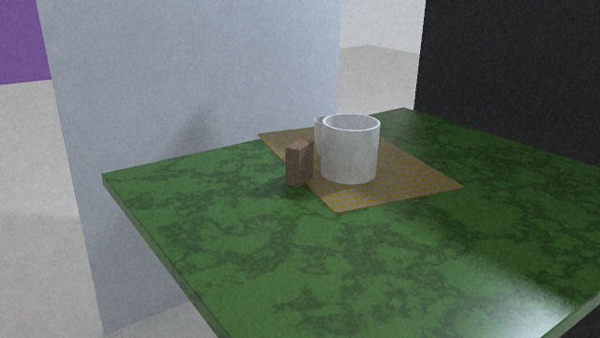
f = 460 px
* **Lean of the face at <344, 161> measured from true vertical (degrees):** 0
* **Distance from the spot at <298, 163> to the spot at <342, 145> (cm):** 9.2
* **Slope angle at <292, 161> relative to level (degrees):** 90
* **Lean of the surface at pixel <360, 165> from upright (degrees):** 0
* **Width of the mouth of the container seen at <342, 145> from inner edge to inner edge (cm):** 10.6
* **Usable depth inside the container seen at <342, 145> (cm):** 10.9
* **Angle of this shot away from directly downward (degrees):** 67
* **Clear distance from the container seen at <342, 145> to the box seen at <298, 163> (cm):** 2.1
